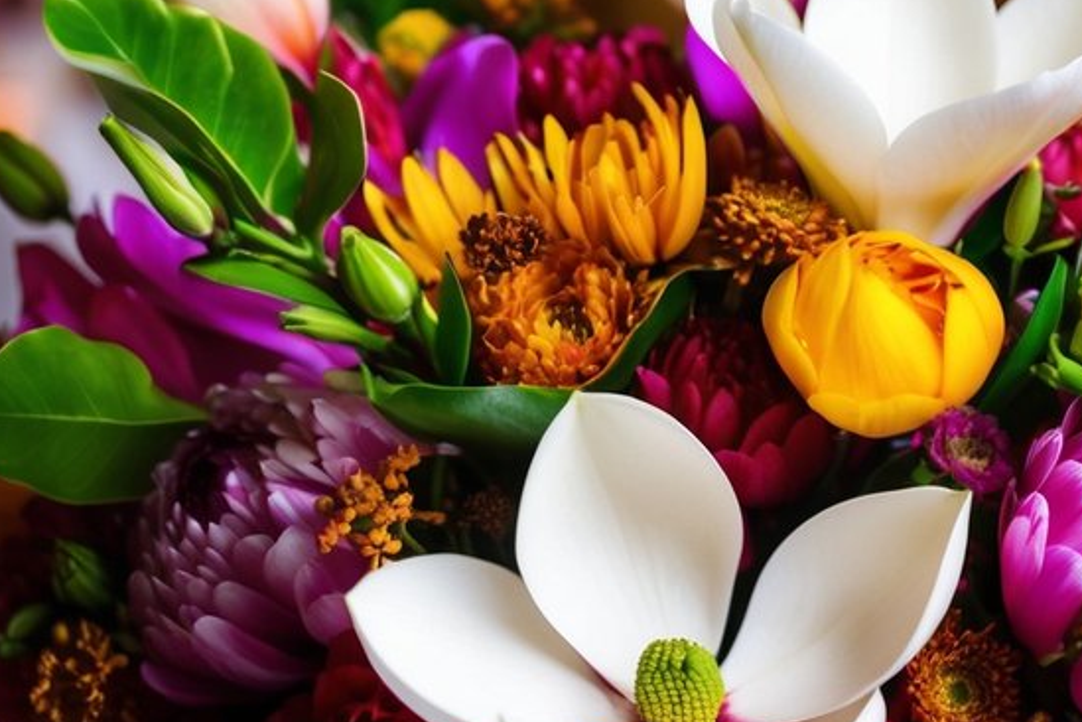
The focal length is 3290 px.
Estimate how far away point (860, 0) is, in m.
0.654
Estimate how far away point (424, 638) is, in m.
0.602
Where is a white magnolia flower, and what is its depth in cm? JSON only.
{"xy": [665, 624], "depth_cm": 62.9}
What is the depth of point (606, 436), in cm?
61.1
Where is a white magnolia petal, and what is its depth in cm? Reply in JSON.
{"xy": [629, 533], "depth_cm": 62.2}
